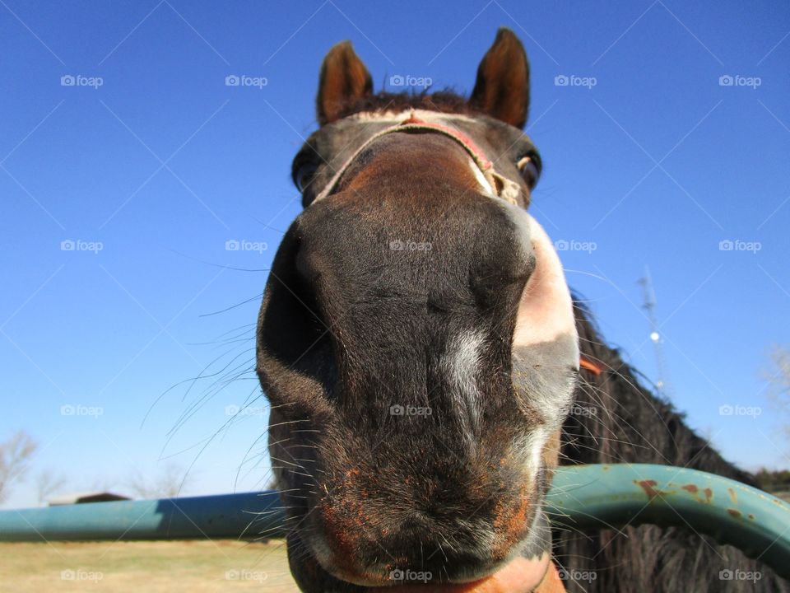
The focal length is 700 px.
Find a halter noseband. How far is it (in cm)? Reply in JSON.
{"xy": [454, 134], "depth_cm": 58.9}
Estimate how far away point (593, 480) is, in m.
0.508
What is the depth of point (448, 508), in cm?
36.7
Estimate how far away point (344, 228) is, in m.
0.408
